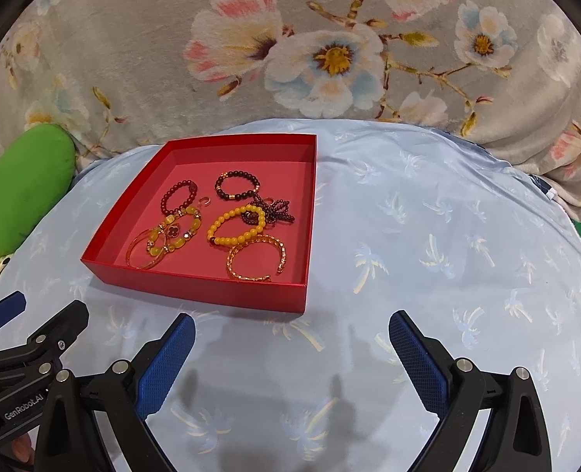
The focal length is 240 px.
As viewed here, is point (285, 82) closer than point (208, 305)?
No

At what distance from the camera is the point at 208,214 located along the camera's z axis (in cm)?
28.9

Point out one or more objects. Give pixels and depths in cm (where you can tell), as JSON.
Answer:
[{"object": "gold open bangle", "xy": [256, 257]}, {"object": "yellow bead bracelet", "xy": [235, 225]}, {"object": "shallow red box", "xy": [198, 284], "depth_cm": 17.8}]

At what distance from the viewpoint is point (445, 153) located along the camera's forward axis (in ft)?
1.118

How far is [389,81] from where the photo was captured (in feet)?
1.206

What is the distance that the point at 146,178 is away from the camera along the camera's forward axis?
0.299 metres

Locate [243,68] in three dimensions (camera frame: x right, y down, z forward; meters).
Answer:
(-0.084, -0.305, 0.354)

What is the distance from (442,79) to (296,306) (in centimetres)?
49.5

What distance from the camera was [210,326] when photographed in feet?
0.623

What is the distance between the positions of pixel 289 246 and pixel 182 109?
15.22 inches

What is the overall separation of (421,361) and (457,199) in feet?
1.079

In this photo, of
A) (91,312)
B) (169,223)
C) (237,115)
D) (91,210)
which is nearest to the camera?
(91,312)

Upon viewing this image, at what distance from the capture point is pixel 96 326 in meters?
0.180

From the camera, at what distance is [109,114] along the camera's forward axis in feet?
1.227

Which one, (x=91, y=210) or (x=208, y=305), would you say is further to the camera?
(x=91, y=210)

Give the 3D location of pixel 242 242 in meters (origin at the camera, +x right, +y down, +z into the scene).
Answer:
(-0.048, 0.006, 0.241)

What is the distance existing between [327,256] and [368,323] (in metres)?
0.079

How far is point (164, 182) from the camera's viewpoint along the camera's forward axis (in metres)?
0.344
